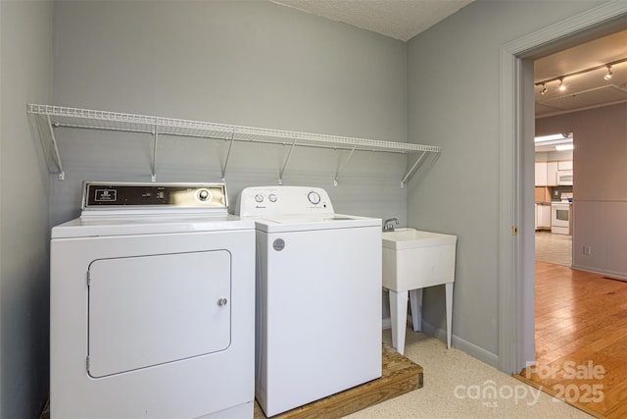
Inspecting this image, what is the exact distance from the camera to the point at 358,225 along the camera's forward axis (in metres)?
1.63

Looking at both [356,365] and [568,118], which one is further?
[568,118]

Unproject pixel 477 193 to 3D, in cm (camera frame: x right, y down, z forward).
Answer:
(113, -11, 216)

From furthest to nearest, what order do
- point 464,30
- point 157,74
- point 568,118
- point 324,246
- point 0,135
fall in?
point 568,118, point 464,30, point 157,74, point 324,246, point 0,135

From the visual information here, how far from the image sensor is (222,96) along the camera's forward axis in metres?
2.05

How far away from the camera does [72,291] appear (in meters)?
1.11

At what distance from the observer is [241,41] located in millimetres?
2102

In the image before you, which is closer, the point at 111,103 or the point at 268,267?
the point at 268,267

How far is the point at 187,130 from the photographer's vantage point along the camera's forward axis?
1.88 metres

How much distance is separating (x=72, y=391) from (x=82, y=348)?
6.0 inches

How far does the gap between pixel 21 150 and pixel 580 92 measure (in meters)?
5.57

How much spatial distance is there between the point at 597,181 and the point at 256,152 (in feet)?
16.9

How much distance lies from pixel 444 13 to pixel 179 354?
2.76m

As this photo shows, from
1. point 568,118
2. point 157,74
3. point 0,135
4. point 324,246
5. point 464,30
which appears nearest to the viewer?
point 0,135

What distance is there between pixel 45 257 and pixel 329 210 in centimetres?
160

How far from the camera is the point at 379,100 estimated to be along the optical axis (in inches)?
104

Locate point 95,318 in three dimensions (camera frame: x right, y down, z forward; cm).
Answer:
(-80, 40, 114)

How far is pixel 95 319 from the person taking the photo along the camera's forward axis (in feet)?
3.74

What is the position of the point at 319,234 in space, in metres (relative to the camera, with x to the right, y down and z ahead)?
(0.03, 0.12, 1.52)

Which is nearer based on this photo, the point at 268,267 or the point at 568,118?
the point at 268,267

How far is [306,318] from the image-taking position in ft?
4.94

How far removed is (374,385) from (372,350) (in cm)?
18

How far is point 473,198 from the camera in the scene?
219cm
